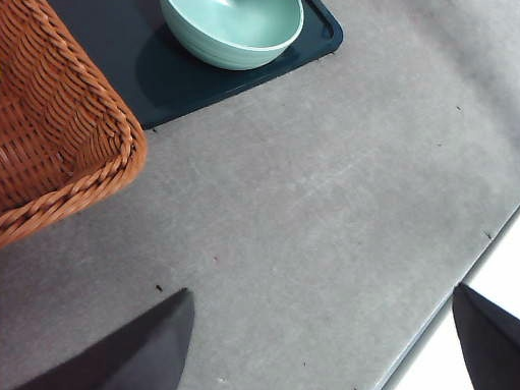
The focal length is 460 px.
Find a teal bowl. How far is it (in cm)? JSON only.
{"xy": [234, 29], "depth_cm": 43.1}
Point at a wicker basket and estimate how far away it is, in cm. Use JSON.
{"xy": [69, 142], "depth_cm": 30.1}
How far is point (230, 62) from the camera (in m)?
0.379
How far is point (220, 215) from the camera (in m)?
0.349
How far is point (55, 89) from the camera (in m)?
0.292
